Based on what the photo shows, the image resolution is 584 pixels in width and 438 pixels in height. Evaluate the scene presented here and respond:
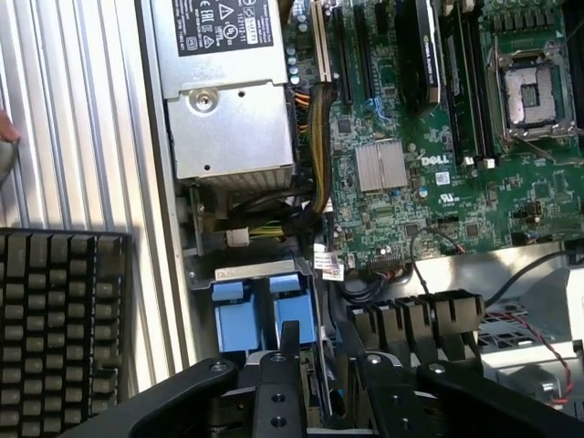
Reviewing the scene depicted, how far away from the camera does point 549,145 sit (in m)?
0.347

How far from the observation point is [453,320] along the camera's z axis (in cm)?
27.0

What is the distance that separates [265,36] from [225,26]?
2.2 cm

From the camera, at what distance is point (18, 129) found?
1.167ft

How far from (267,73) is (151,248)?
0.238 m

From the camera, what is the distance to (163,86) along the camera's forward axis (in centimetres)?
18.8

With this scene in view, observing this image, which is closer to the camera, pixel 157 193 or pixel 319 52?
pixel 319 52

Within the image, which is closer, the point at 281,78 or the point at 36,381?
the point at 281,78

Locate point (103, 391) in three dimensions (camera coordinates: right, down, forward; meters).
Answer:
(-0.170, 0.153, 0.322)

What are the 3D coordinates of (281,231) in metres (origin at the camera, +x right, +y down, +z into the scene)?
(-0.008, 0.006, 0.271)

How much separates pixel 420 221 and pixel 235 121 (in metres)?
0.222

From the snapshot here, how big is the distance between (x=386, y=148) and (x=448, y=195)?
77mm

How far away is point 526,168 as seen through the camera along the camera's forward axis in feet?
1.140

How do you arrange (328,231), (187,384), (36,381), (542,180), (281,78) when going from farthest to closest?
1. (542,180)
2. (36,381)
3. (328,231)
4. (281,78)
5. (187,384)

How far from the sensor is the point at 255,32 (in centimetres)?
19.0

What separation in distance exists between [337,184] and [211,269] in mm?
164

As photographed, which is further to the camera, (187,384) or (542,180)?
(542,180)

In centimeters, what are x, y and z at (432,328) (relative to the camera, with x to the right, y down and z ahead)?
(10.6, 7.9, 27.1)

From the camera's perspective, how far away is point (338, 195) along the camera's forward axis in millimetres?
342

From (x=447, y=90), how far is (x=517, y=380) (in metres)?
0.255

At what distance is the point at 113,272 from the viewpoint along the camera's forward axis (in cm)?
33.3

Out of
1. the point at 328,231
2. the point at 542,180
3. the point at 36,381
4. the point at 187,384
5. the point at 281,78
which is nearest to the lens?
the point at 187,384

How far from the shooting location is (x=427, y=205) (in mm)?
344
